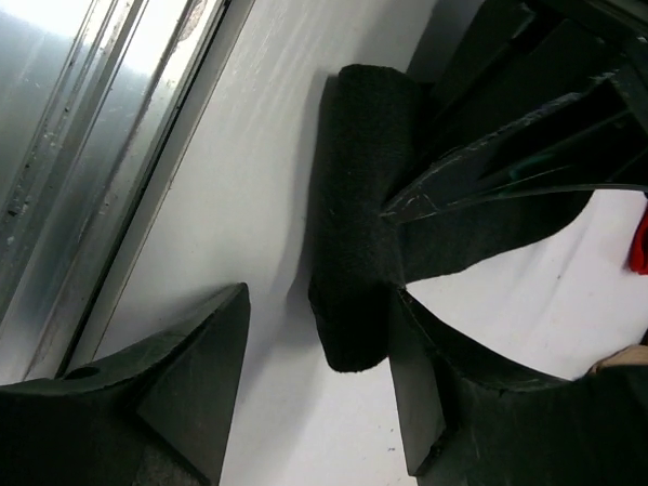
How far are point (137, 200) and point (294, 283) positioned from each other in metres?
0.066

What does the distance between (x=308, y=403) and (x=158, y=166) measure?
12.5cm

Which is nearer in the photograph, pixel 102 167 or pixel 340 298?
pixel 102 167

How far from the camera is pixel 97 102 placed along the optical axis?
0.108 meters

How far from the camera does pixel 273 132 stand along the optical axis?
14.0 cm

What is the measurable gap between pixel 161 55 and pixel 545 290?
28.8cm

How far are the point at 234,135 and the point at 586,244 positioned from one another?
0.294m

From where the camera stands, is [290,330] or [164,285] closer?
[164,285]

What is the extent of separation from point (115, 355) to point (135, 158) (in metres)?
0.057

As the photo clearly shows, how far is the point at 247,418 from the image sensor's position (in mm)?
175

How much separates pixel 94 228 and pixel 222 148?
1.70 inches

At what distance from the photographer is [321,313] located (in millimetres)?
156

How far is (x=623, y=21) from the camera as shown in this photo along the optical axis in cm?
10.7

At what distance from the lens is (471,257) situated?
0.210 m

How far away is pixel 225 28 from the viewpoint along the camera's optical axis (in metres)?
0.121

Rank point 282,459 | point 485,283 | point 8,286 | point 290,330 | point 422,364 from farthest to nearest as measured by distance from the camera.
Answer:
point 485,283
point 282,459
point 290,330
point 8,286
point 422,364

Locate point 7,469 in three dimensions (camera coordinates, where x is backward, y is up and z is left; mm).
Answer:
(-45, -24, 34)

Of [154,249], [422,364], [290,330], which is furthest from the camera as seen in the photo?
[290,330]

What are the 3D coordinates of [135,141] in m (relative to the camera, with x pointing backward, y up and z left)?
(-0.117, 0.028, 0.052)

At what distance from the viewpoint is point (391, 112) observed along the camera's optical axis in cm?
13.9

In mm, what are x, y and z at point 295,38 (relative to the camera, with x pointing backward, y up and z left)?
(-134, 65, 9)

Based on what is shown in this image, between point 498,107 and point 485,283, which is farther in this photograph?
point 485,283

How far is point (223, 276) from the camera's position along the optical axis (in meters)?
0.147
